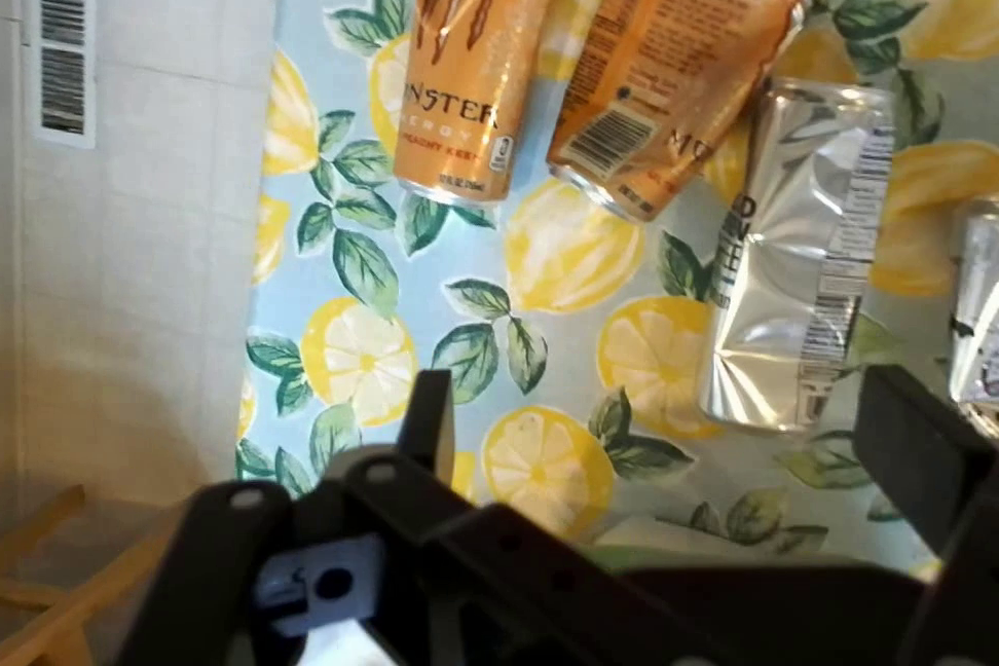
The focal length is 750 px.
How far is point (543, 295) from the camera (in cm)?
39.4
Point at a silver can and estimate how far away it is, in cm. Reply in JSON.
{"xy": [794, 256], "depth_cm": 30.6}
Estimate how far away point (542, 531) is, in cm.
9.4
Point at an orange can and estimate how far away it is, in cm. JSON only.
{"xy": [699, 20], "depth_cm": 31.2}
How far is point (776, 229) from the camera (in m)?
0.306
